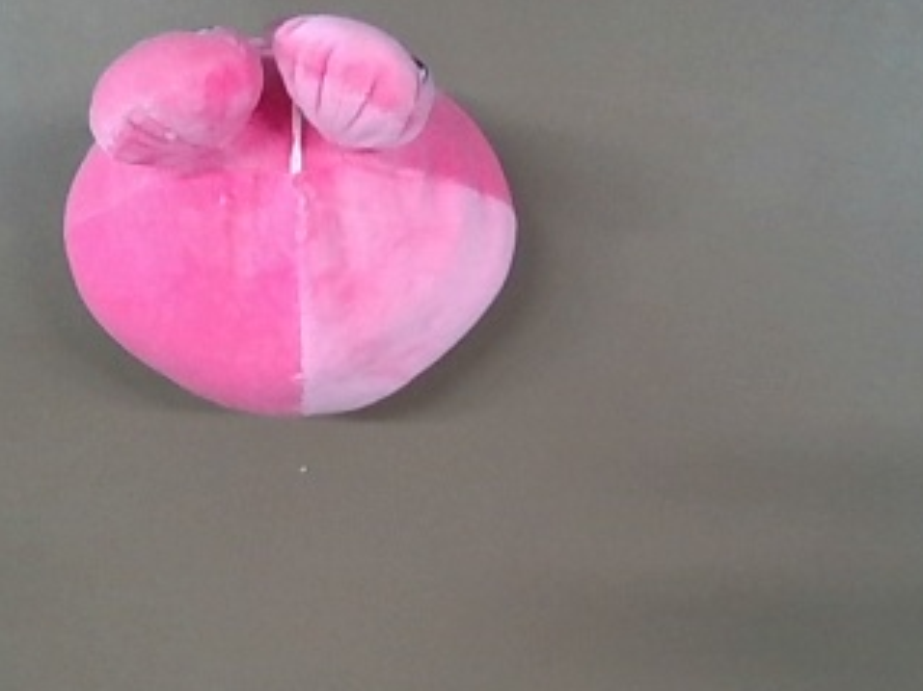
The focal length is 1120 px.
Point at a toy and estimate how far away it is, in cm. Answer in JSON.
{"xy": [290, 215], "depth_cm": 40.2}
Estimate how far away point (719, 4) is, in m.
0.524
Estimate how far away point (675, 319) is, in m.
0.554
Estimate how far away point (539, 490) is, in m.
0.571
